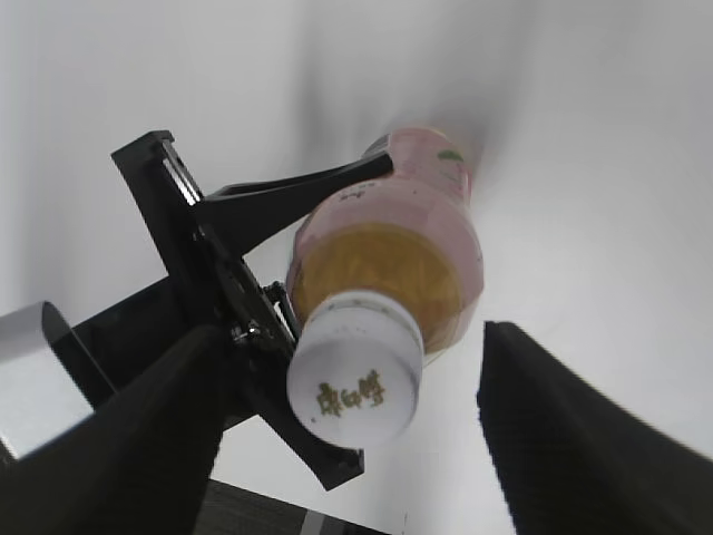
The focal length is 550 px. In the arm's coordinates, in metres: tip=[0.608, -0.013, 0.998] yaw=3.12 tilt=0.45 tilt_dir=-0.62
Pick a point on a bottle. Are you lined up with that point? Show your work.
Bottle: pixel (384, 275)
Going straight down, the gripper lands at: (354, 362)
Gap right in the picture ≈ -0.001 m
Gap up in the picture ≈ 0.013 m
Picture right, in the arm's axes = (cos(yaw), sin(yaw)) = (cos(3.12), sin(3.12)) = (-1.000, 0.022)
Picture up, in the arm's axes = (-sin(yaw), cos(yaw)) = (-0.022, -1.000)
Move = gap right × picture right + gap up × picture up = -0.001 × (-1.000, 0.022) + 0.013 × (-0.022, -1.000) = (0.001, -0.013) m
Target = tip + move = (0.608, -0.013) + (0.001, -0.013) = (0.609, -0.026) m
Length of the move = √(0.001² + (-0.013)²) = 0.013 m
Lined up (within 0.02 m)? 0.013 < 0.02, so yes
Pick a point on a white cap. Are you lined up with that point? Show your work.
White cap: pixel (358, 362)
Going straight down, the gripper lands at: (354, 362)
Gap right in the picture ≈ 0.002 m
Gap up in the picture ≈ 0.001 m
Picture right, in the arm's axes = (cos(yaw), sin(yaw)) = (cos(3.12), sin(3.12)) = (-1.000, 0.022)
Picture up, in the arm's axes = (-sin(yaw), cos(yaw)) = (-0.022, -1.000)
Move = gap right × picture right + gap up × picture up = 0.002 × (-1.000, 0.022) + 0.001 × (-0.022, -1.000) = (-0.002, -0.001) m
Target = tip + move = (0.608, -0.013) + (-0.002, -0.001) = (0.606, -0.014) m
Length of the move = √((-0.002)² + (-0.001)²) = 0.002 m
Lined up (within 0.02 m)? 0.002 < 0.02, so yes
